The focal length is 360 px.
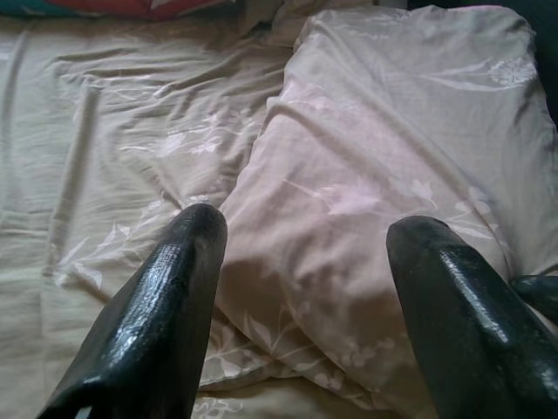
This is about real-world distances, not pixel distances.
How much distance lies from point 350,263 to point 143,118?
0.47m

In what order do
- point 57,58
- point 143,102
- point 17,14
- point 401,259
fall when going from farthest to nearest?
point 17,14 > point 57,58 > point 143,102 > point 401,259

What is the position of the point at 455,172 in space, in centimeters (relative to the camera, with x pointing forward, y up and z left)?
(35.1, 3.8, -17.5)

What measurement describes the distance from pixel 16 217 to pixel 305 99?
42.3 centimetres

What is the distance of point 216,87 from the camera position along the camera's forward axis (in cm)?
65.4

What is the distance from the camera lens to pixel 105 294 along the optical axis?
1.304 feet

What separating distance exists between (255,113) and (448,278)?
57.7cm

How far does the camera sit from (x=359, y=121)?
42.7 cm

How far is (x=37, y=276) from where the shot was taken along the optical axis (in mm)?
415

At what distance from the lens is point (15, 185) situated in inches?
20.09

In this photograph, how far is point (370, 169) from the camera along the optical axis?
0.37 meters

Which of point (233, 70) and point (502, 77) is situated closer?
point (502, 77)

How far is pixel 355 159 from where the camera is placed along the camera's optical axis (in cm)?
38.3

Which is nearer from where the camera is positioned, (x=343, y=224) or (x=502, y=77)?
(x=343, y=224)

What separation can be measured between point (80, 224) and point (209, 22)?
0.57m

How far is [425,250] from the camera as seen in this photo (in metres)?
0.08

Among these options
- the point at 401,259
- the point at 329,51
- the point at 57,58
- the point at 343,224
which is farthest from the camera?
the point at 57,58

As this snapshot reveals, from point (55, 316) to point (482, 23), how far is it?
697mm

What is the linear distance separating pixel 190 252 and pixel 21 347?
408mm

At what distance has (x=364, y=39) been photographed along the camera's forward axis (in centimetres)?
54.8

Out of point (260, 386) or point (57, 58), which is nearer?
point (260, 386)

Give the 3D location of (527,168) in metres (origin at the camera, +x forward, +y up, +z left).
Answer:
(0.349, 0.043, -0.248)

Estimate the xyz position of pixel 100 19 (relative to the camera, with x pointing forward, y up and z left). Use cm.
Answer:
(81.7, 44.8, 42.4)
